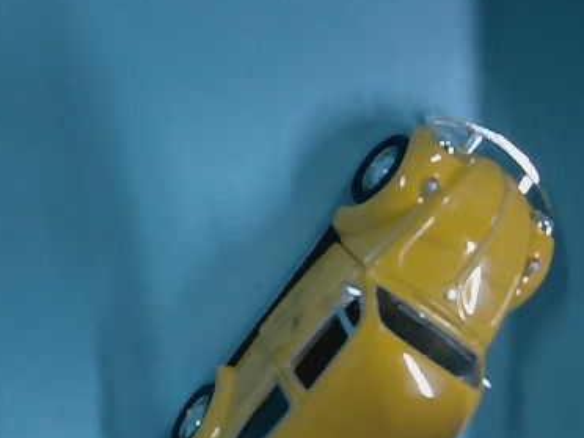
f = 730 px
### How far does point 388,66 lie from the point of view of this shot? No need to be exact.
The depth of point 388,66 is 0.17 metres.

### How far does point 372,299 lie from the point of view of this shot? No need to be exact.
The depth of point 372,299 is 0.15 metres.

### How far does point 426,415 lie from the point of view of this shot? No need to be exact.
The depth of point 426,415 is 0.15 metres.

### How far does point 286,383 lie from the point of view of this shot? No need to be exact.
The depth of point 286,383 is 0.15 metres.

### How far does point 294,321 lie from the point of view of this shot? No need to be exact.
The depth of point 294,321 is 0.16 metres.

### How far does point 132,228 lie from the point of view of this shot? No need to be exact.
The depth of point 132,228 is 0.17 metres.

